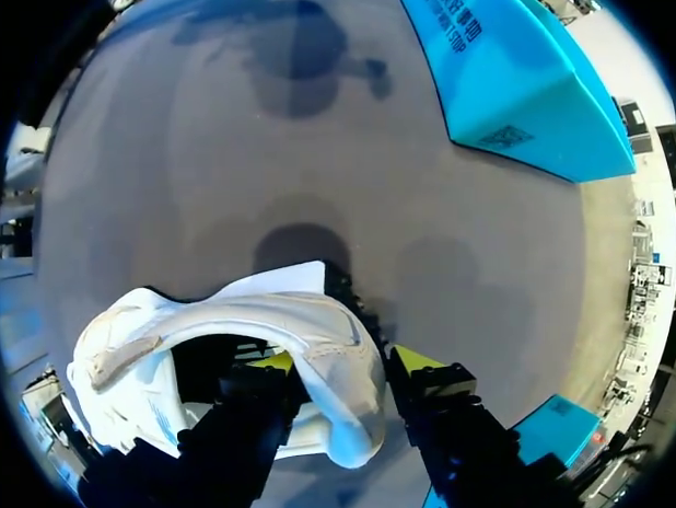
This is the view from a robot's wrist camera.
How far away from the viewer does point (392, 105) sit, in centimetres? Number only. 17.1
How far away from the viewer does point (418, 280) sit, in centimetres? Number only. 17.7
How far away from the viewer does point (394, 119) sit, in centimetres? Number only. 17.1
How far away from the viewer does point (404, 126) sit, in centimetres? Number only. 17.3
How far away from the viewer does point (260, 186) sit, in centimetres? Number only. 15.9
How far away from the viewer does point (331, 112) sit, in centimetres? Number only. 16.4
